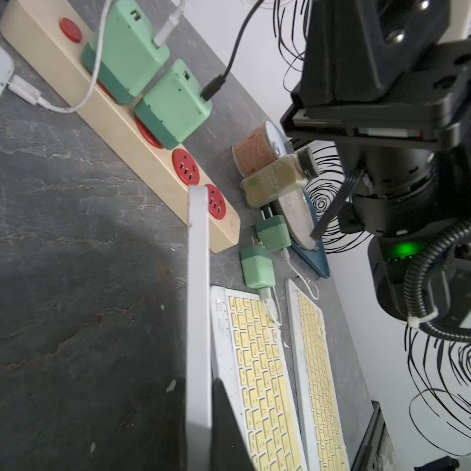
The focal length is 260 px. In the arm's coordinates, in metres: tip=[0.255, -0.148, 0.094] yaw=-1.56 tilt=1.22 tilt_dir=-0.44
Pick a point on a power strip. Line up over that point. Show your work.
Power strip: at (31, 18)
Going straight down, the gripper lands at: (79, 394)
Error right in the image ≈ -0.093 m
Error up in the image ≈ 0.190 m
Image right, in the arm's axes = (cos(yaw), sin(yaw)) = (cos(-1.56), sin(-1.56)) = (0.011, -1.000)
Image up, in the arm's axes = (-sin(yaw), cos(yaw)) = (1.000, 0.011)
Move = error right * image right + error up * image up = -0.093 * (0.011, -1.000) + 0.190 * (1.000, 0.011) = (0.189, 0.095) m
Goal = tip + move = (0.255, -0.148) + (0.189, 0.095) = (0.444, -0.053) m
Length of the move = sqrt(0.189^2 + 0.095^2) = 0.212 m
Already lined up (within 0.02 m)? 0.212 >= 0.02, so no
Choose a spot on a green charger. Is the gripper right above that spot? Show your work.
Green charger: at (133, 59)
Going straight down, the gripper lands at: (79, 394)
Error right in the image ≈ -0.040 m (measured parallel to the ground, though from here the point appears right of the landing spot)
Error up in the image ≈ 0.176 m
Image right, in the arm's axes = (cos(yaw), sin(yaw)) = (cos(-1.56), sin(-1.56)) = (0.011, -1.000)
Image up, in the arm's axes = (-sin(yaw), cos(yaw)) = (1.000, 0.011)
Move = error right * image right + error up * image up = -0.040 * (0.011, -1.000) + 0.176 * (1.000, 0.011) = (0.176, 0.042) m
Goal = tip + move = (0.255, -0.148) + (0.176, 0.042) = (0.431, -0.106) m
Length of the move = sqrt(0.176^2 + 0.042^2) = 0.181 m
Lined up (within 0.02 m)? 0.181 >= 0.02, so no
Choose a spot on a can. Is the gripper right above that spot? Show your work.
Can: at (261, 148)
Going straight down, the gripper lands at: (79, 394)
Error right in the image ≈ 0.189 m
Error up in the image ≈ 0.308 m
Image right, in the arm's axes = (cos(yaw), sin(yaw)) = (cos(-1.56), sin(-1.56)) = (0.011, -1.000)
Image up, in the arm's axes = (-sin(yaw), cos(yaw)) = (1.000, 0.011)
Move = error right * image right + error up * image up = 0.189 * (0.011, -1.000) + 0.308 * (1.000, 0.011) = (0.310, -0.186) m
Goal = tip + move = (0.255, -0.148) + (0.310, -0.186) = (0.565, -0.334) m
Length of the move = sqrt(0.310^2 + (-0.186)^2) = 0.362 m
Lined up (within 0.02 m)? 0.362 >= 0.02, so no
